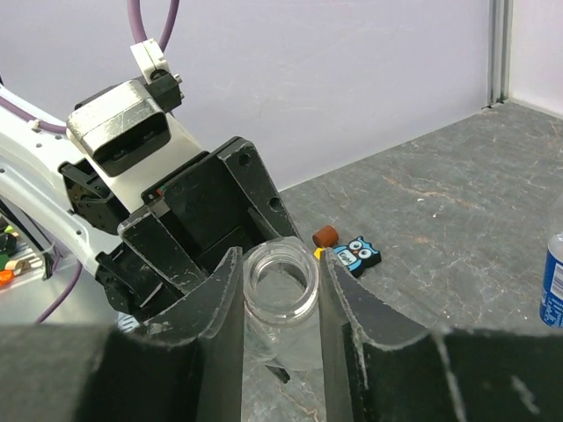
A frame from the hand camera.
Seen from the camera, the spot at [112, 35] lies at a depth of 62 centimeters.
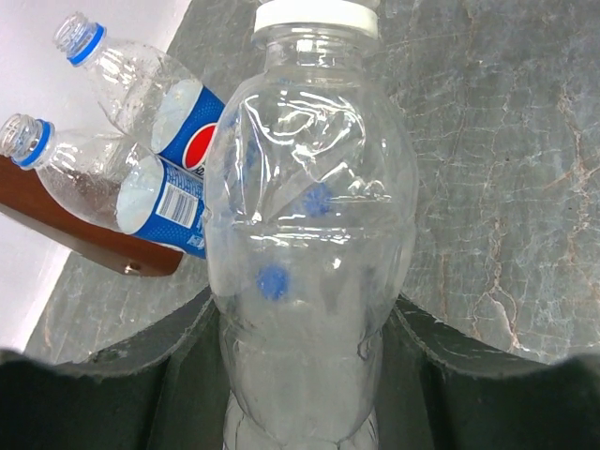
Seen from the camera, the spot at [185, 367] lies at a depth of 7 centimeters.
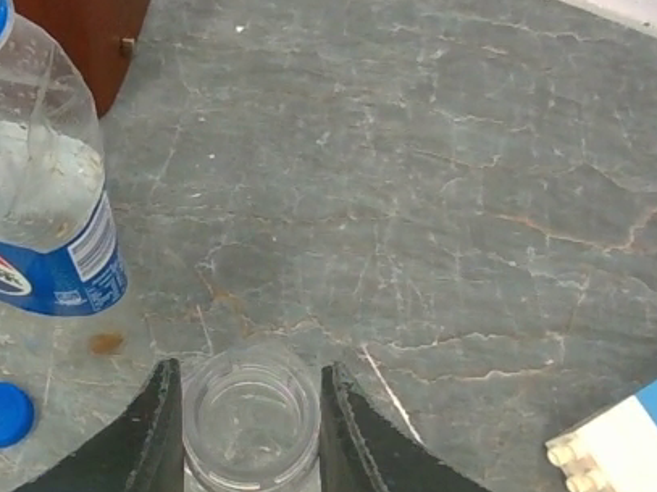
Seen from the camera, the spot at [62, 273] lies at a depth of 24 centimeters.
